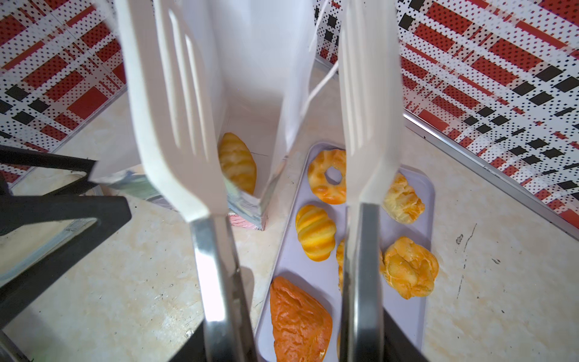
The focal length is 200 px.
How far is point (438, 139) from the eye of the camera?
1.543 feet

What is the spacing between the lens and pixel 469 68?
0.366 m

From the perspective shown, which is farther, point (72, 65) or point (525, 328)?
point (72, 65)

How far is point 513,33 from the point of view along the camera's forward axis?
299mm

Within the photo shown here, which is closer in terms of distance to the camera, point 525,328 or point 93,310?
point 93,310

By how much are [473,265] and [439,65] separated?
364 mm

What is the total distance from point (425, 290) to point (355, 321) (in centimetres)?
34.0

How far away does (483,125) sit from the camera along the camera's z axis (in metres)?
0.431

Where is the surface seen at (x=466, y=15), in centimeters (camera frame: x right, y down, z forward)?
(26.8, -23.5, 31.4)

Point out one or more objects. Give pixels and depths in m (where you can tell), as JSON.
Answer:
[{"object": "orange-brown triangle", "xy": [298, 320], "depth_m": 0.301}, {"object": "golden ribbed pastry", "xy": [236, 161]}, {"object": "striped round bun", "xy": [314, 231], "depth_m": 0.336}, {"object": "ring doughnut", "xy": [326, 177]}]

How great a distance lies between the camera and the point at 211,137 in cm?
6.9

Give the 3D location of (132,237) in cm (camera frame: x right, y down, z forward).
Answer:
(-28.5, 10.1, 35.8)

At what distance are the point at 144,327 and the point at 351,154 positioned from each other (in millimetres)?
429

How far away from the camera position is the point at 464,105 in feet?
1.384

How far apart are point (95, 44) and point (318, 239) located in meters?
0.563

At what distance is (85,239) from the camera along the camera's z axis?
11.1 cm

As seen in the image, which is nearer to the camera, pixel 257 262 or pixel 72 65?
pixel 257 262

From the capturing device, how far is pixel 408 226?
393mm
